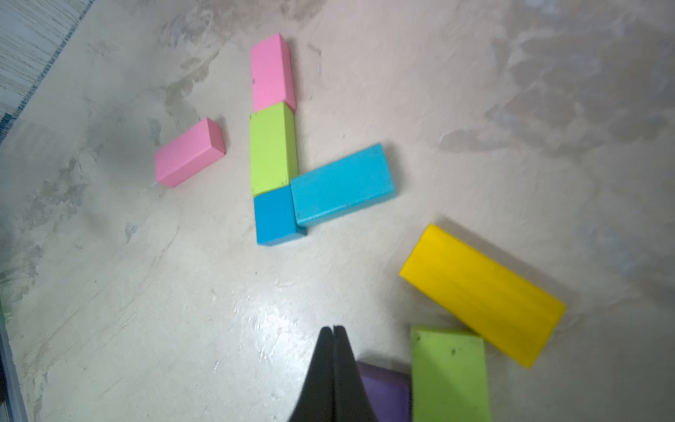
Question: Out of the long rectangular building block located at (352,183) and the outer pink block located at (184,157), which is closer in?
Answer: The long rectangular building block

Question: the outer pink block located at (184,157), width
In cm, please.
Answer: ~3.2 centimeters

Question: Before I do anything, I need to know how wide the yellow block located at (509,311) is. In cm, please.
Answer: ~2.9 centimeters

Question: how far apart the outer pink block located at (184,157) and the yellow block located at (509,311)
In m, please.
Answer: ~0.232 meters

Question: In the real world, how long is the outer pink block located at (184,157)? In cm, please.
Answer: ~6.4 centimeters

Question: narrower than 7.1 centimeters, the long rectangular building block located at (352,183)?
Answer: Yep

